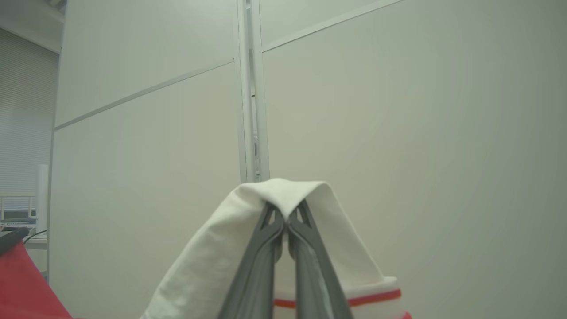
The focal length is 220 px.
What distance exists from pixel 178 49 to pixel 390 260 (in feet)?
2.391

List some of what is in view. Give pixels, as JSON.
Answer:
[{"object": "garment", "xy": [221, 251]}]

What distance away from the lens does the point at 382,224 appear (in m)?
0.420

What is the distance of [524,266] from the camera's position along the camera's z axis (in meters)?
0.320

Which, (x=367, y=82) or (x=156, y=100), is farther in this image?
(x=156, y=100)

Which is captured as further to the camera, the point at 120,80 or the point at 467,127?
the point at 120,80

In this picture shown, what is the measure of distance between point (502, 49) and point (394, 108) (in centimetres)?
18.7

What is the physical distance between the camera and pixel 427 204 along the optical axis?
0.389m

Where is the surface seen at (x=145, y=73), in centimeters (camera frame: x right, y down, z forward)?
(-40.5, -30.7, 63.1)

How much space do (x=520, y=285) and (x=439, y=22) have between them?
18.23 inches

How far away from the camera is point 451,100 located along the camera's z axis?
37.5 cm

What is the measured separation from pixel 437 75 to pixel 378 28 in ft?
0.483

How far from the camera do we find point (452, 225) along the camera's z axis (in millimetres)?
370

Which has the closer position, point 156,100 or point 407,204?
point 407,204

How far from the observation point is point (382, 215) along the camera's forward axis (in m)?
0.421

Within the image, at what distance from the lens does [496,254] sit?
339 millimetres

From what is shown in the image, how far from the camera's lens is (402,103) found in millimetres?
407

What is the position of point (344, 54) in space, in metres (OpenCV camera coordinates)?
(0.126, -0.254, 0.445)
